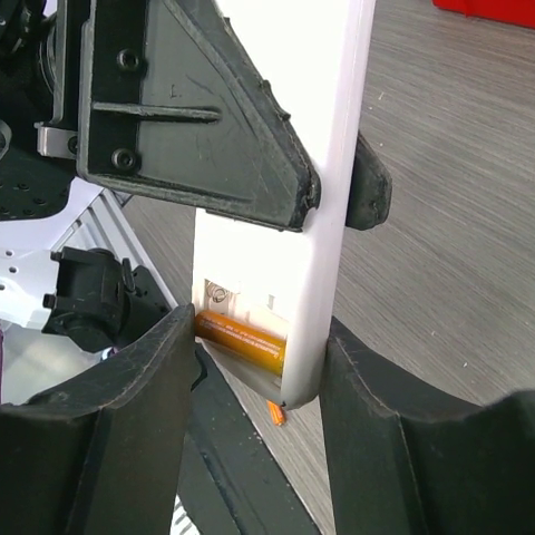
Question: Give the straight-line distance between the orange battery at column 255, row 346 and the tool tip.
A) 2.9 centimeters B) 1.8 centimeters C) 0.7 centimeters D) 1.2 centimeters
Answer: A

